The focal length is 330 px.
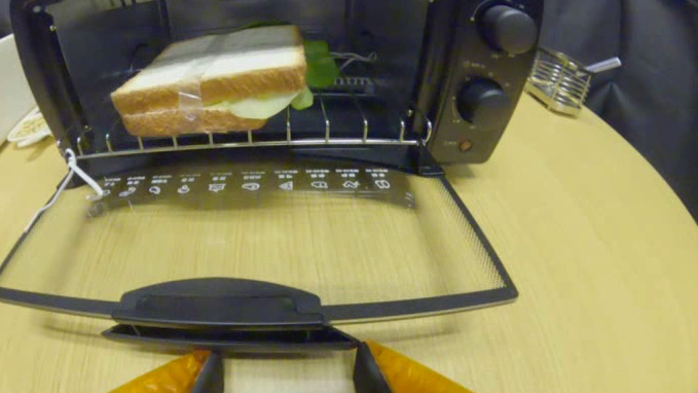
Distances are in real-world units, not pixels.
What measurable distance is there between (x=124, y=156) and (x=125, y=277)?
11.3cm

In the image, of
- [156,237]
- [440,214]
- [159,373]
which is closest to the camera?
[159,373]

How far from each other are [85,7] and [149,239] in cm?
20.9

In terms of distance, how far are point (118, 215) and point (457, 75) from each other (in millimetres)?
249

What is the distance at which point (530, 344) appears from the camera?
0.152 m

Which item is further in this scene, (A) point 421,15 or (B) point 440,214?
(B) point 440,214

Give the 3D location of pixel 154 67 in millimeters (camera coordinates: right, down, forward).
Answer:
(-119, -99, 170)

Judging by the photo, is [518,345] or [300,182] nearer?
[518,345]

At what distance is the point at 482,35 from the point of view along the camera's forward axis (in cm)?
16.7

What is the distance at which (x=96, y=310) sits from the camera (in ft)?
0.346

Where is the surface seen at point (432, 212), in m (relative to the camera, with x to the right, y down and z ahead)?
(0.057, 0.012, 0.219)

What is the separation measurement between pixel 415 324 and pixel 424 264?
0.040 meters

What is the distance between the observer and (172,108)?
0.501 feet

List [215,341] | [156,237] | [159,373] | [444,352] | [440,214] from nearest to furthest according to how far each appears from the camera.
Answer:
[159,373] < [215,341] < [444,352] < [156,237] < [440,214]

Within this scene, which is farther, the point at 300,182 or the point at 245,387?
the point at 300,182

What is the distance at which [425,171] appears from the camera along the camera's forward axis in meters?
0.243

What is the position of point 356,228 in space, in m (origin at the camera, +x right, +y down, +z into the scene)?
(0.005, 0.023, 0.203)

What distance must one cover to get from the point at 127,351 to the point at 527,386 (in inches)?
8.54

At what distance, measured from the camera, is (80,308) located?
0.342 ft

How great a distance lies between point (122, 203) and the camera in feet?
0.644

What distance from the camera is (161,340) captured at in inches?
4.62

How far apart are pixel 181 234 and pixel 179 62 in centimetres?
12.6

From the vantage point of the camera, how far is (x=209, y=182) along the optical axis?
221 mm
